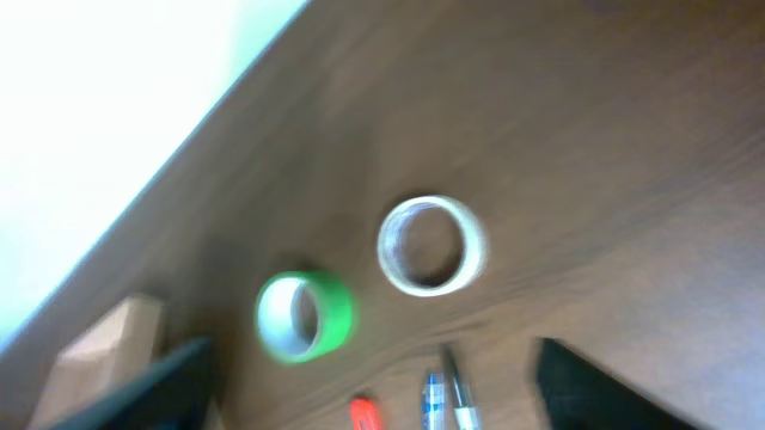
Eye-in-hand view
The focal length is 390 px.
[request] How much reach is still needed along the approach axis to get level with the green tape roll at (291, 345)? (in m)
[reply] 0.242 m.
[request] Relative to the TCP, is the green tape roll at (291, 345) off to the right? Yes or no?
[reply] No.
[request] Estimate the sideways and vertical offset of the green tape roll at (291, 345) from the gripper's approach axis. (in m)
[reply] Left 0.095 m, then down 0.226 m.
